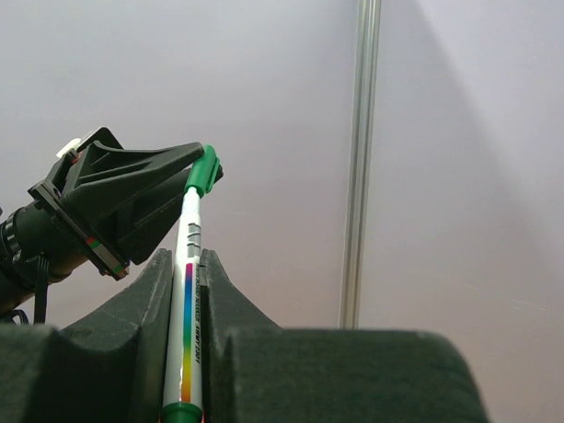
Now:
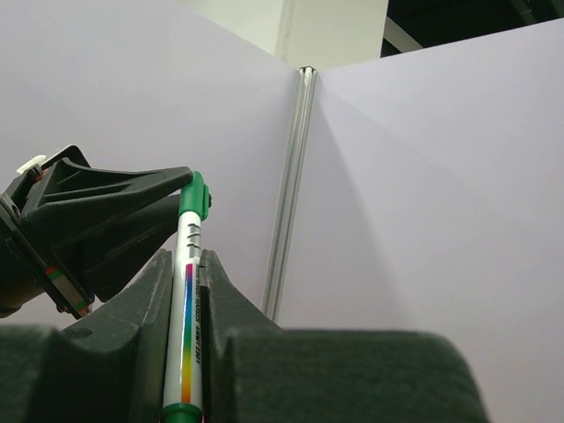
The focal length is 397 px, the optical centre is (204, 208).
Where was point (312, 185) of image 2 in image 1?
[391, 59]
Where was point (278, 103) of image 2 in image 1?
out of view
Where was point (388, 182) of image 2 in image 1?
[484, 34]
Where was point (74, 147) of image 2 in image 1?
moved
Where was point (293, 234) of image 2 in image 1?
[374, 120]
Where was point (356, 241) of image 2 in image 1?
[448, 112]
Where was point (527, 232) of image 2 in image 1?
out of view
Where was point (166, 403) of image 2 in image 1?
on the gripper
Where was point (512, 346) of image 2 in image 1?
out of view
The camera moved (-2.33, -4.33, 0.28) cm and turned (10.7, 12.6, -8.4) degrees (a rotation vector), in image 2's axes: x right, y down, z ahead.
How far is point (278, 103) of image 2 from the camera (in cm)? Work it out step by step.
Same point in image 1: out of view, so can't triangulate
Depth by eye: about 88.7 cm
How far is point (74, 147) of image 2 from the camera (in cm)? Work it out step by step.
Same point in image 1: it moved, so can't triangulate
Depth by eye: about 26.1 cm
